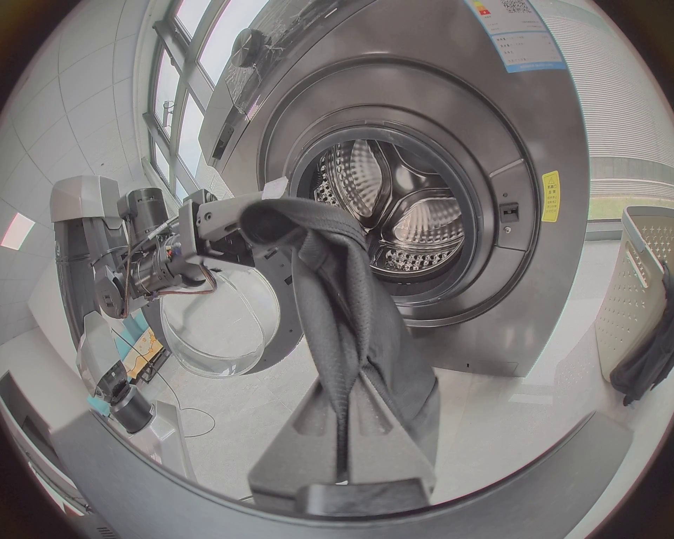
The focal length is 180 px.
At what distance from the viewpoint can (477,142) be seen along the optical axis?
0.415ft

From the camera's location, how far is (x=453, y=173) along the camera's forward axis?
0.161m

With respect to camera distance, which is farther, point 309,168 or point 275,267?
point 275,267

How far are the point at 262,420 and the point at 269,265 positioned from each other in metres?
0.687

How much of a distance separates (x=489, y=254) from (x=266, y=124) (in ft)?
1.189

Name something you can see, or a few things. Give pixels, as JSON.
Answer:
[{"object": "basket", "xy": [642, 274]}]

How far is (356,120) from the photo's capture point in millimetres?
172

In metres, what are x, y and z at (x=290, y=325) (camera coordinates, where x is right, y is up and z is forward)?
(-0.116, -0.140, 0.433)

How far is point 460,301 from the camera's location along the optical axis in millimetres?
267

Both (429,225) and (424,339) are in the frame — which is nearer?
(424,339)

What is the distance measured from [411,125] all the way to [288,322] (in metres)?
0.440

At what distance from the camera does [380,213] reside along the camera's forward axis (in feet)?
1.869

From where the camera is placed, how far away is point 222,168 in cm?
34.2

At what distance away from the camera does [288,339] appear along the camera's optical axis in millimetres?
436

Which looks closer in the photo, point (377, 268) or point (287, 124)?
point (287, 124)

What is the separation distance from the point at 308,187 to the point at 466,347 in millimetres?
465

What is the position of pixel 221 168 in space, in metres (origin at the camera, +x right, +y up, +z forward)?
(-0.266, 0.233, 0.343)

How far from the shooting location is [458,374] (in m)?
0.415
